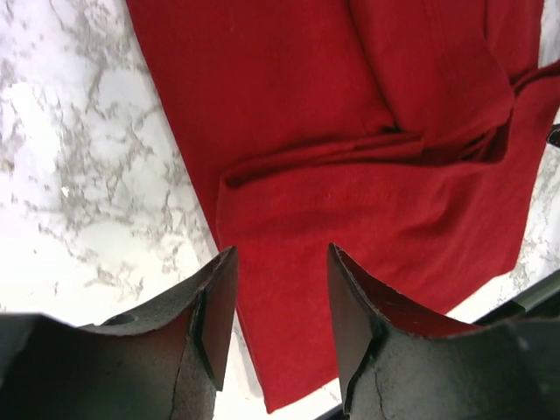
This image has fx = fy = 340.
Work out how far the spot at <213, 345> is from the marble seen at <87, 175>.
~4.0 inches

Compute the depth of the spot at <318, 226> in camera coordinates.
~8.2 inches

So how much further back is the marble seen at <87, 175> than the spot at <213, 345>, then?
~2.1 inches

The spot at <469, 296> and the spot at <129, 110>: distance?
~12.6 inches

In this picture, how far from the camera is the spot at <129, 110>?
~5.8 inches

Which is nearer to the camera, would you say: the spot at <45, 80> or the spot at <290, 127>?
The spot at <45, 80>

is the spot at <522, 224> closer than 20 inches to the camera
Yes

